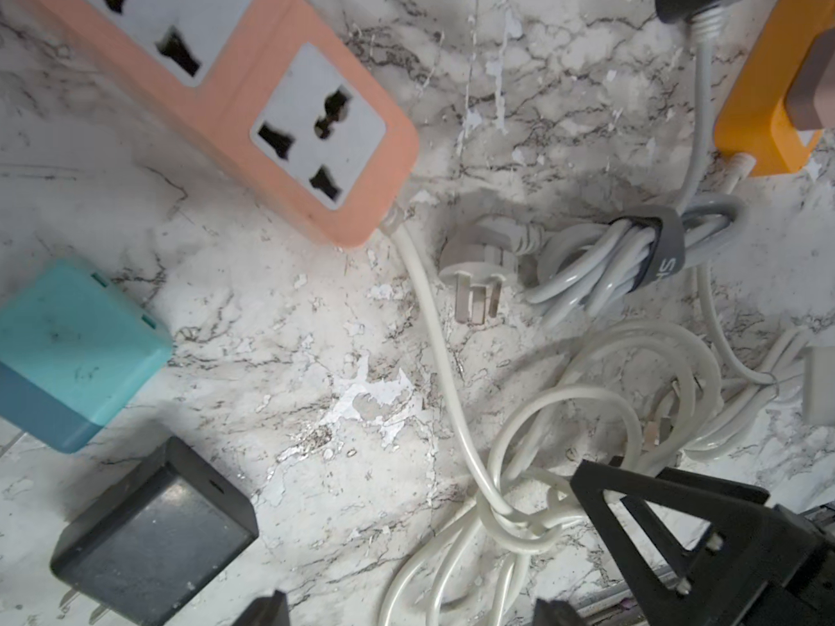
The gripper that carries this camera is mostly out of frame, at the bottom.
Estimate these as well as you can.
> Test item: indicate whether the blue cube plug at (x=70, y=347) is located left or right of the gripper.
Left, I think.
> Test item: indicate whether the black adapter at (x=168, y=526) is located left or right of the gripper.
Left, I think.
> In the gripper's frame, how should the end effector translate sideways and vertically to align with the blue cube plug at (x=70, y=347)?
It's 4.0in left and 1.4in up.
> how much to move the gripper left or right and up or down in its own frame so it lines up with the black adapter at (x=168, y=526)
You'd move 3.4in left and 1.1in down.
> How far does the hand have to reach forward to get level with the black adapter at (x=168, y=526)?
Estimated 2.1in.
